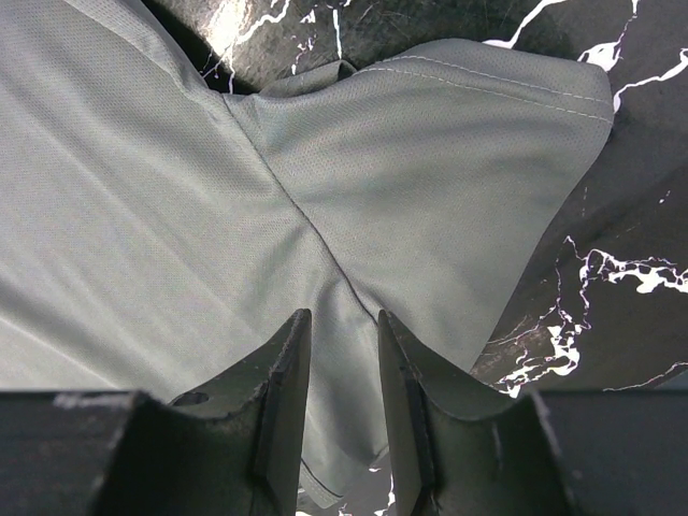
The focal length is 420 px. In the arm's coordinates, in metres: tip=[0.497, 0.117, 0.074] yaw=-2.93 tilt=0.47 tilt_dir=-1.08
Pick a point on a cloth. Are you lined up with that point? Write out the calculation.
Cloth: pixel (177, 214)
Spot straight below the gripper: (362, 252)
Gap right in the picture: about -0.094 m
Gap up in the picture: about 0.015 m
Picture right, in the arm's axes = (cos(yaw), sin(yaw)) = (cos(-2.93), sin(-2.93)) = (-0.978, -0.210)
Picture up, in the arm's axes = (-sin(yaw), cos(yaw)) = (0.210, -0.978)
Move = gap right * picture right + gap up * picture up = -0.094 * (-0.978, -0.210) + 0.015 * (0.210, -0.978) = (0.095, 0.005) m
Goal = tip + move = (0.497, 0.117) + (0.095, 0.005) = (0.592, 0.122) m
Distance to move = sqrt(0.095^2 + 0.005^2) = 0.095 m
Lined up (within 0.02 m)? 0.095 >= 0.02, so no
